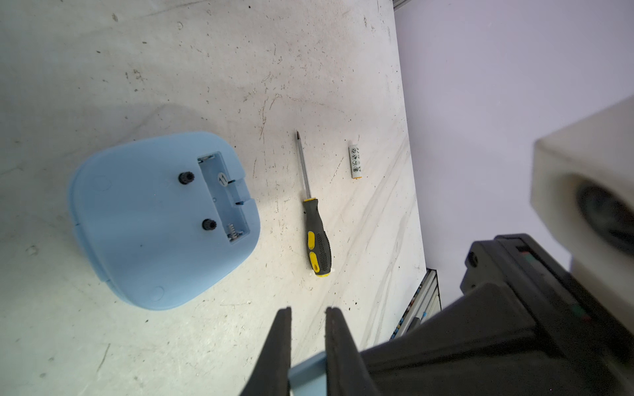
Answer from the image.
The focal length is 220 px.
Along the camera's viewing axis, the screwdriver at (x=317, y=240) is 25 centimetres out.
Along the camera's viewing axis, the alarm at (x=161, y=219) is 12 centimetres out.
Along the camera's viewing axis, the round battery at (x=356, y=162) is 34 centimetres out.
Along the camera's viewing axis, the table at (x=172, y=68) is 17 centimetres out.
Along the camera's viewing axis, the small light-blue cover at (x=306, y=372) is 8 centimetres out.
Along the camera's viewing axis, the spot at (x=295, y=169) is 26 centimetres out.
From the lens, the spot at (x=234, y=86) is about 20 centimetres away.
The 3D distance between the round battery at (x=356, y=162) and the small light-blue cover at (x=306, y=372) comes to 29 centimetres.
